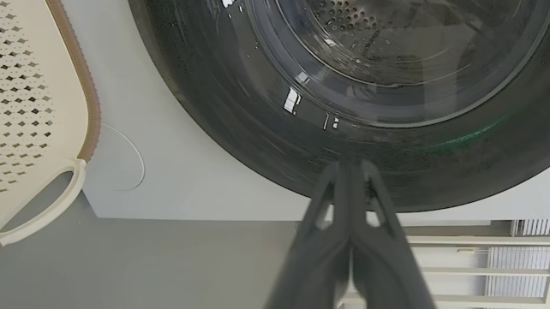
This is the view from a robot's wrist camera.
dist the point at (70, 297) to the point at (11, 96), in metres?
It's about 0.287 m.
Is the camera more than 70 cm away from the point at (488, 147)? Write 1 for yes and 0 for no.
0
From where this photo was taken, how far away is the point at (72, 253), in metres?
Maybe 0.626 m.
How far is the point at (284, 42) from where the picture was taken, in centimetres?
The point at (284, 42) sits about 43.1 cm away.
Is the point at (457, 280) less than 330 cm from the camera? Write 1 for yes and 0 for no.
1
